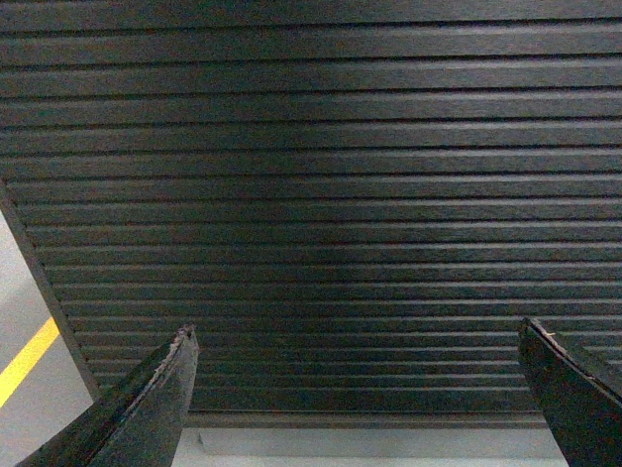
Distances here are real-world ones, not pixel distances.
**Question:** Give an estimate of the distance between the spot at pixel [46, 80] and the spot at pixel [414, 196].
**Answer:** ~31.4 centimeters

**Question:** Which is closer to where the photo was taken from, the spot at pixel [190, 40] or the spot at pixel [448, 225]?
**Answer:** The spot at pixel [190, 40]

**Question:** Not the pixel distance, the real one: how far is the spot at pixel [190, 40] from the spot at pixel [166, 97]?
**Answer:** ~4.7 centimeters

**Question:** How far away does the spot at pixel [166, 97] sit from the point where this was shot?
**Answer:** ~31.4 centimeters

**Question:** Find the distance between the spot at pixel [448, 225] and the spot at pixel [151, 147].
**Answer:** ~27.0 centimeters

